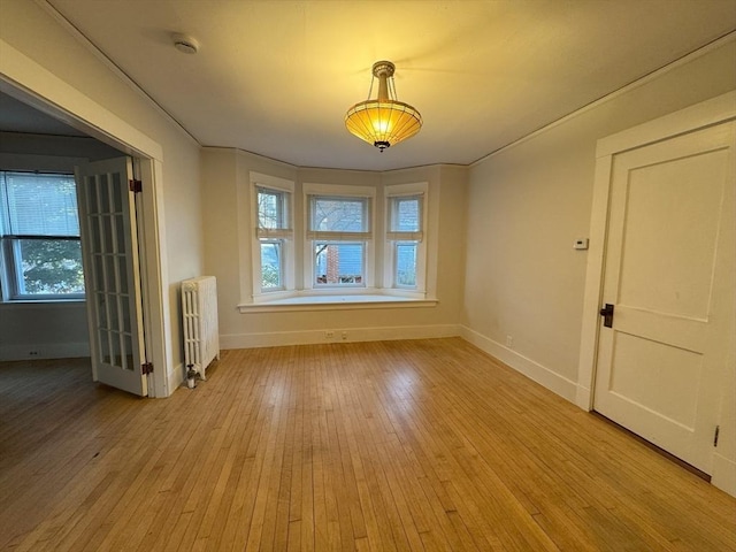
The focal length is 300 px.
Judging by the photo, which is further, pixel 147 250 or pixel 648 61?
pixel 147 250

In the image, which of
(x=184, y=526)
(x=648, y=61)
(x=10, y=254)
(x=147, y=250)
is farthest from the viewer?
(x=10, y=254)

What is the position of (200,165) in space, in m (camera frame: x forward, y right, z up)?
(3.55, -1.98, 1.31)

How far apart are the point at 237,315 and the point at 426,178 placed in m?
3.19

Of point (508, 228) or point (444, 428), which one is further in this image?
point (508, 228)

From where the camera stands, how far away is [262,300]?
4090mm

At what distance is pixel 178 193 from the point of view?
2.96 metres

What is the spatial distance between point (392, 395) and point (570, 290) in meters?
1.84

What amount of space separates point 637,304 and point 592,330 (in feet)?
1.29

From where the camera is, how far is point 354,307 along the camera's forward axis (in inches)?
166

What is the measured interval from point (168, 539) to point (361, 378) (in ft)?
6.23

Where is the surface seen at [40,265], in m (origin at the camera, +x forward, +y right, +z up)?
(3.45, -3.76, 0.13)

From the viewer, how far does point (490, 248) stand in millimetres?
3781

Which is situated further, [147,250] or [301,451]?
[147,250]

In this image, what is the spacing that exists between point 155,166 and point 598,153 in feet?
11.7

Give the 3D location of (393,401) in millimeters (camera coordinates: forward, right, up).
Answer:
(2619, 226, -1101)

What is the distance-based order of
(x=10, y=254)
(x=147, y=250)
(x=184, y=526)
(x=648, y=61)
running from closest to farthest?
1. (x=184, y=526)
2. (x=648, y=61)
3. (x=147, y=250)
4. (x=10, y=254)

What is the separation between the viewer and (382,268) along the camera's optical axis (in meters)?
4.80

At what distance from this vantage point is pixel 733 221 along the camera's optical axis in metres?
1.64

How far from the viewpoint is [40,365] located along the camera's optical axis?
10.7 ft

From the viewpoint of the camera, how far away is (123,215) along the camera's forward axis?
2467mm

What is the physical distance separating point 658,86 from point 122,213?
4.04m

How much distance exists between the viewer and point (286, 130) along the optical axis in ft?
9.95
